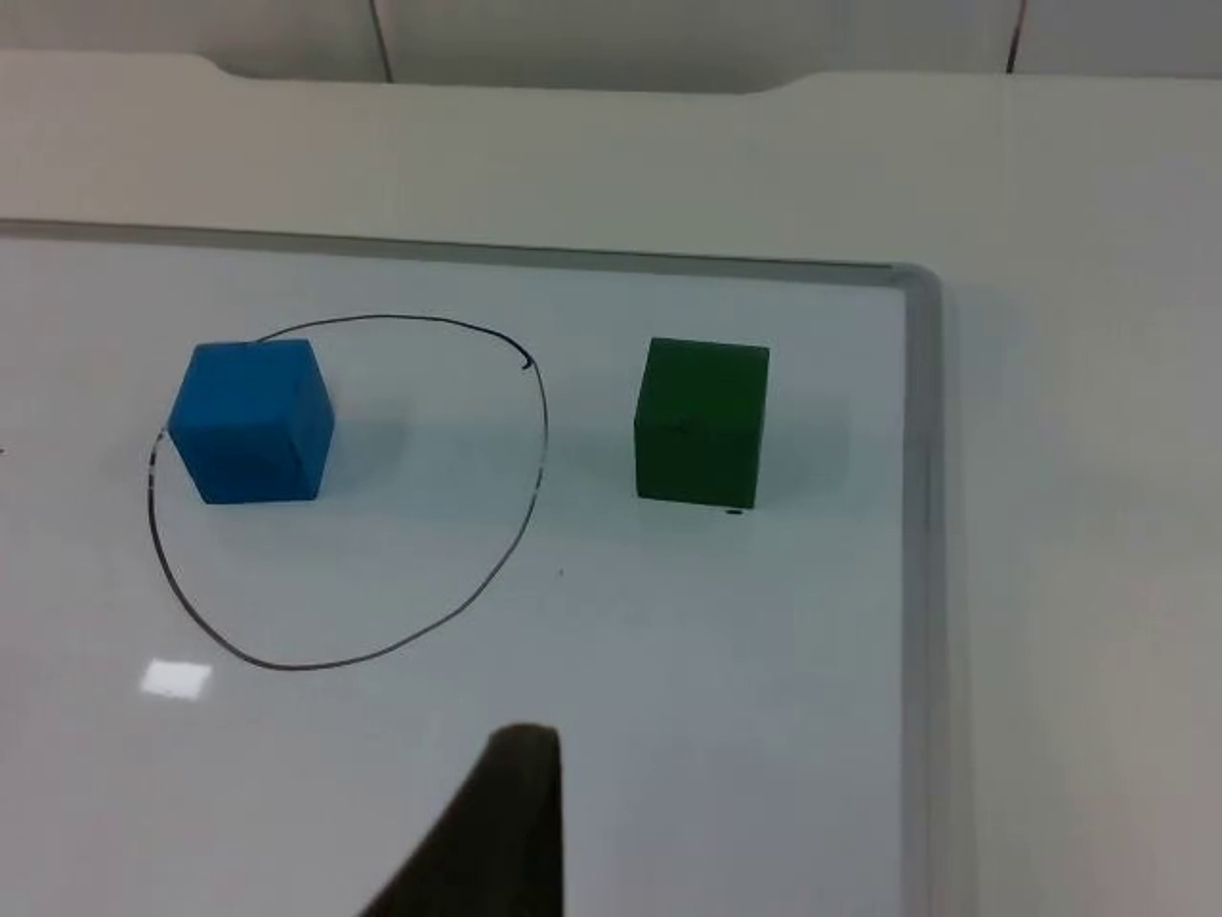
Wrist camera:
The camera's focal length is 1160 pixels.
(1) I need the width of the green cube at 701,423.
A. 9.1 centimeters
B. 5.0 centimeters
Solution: B. 5.0 centimeters
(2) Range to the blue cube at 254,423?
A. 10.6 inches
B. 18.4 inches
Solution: B. 18.4 inches
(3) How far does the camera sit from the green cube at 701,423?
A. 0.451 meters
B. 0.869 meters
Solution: A. 0.451 meters
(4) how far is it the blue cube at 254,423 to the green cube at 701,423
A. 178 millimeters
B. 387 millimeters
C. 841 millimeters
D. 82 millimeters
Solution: A. 178 millimeters
